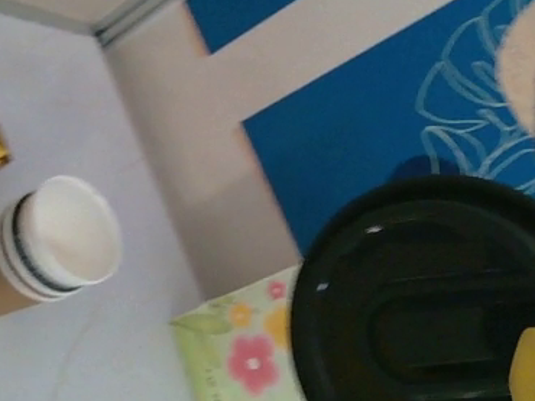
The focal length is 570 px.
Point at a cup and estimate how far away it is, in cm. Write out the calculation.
Position in the image: (51, 246)
Edges: (4, 212), (61, 297)
Size in pixels = √((61 - 4)² + (297 - 212)²) = 102 px
True size ≈ 7.7 cm
Depth = focal length × true size / size in pixels = 570 × 7.7 / 102 = 43.0 cm
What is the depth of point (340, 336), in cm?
15.6
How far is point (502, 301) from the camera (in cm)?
13.6
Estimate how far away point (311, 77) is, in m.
0.77
